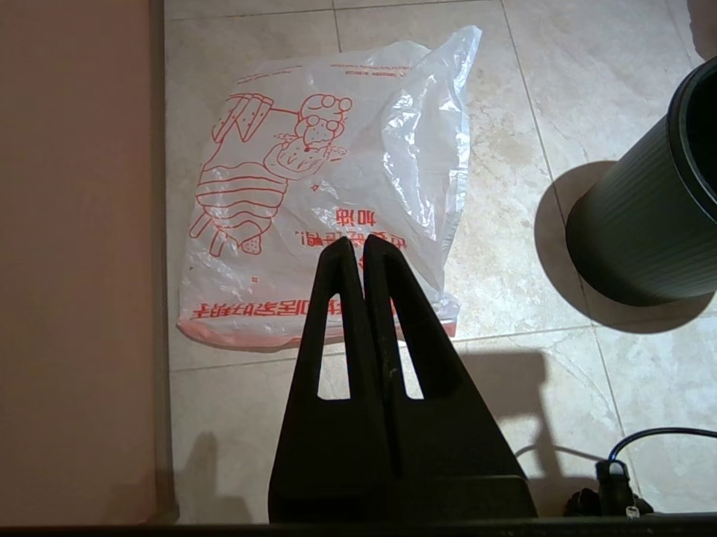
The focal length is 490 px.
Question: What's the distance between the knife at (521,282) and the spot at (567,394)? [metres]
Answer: I can't see the knife here.

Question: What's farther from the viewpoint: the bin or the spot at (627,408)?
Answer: The spot at (627,408).

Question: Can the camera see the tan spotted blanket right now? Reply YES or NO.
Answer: NO.

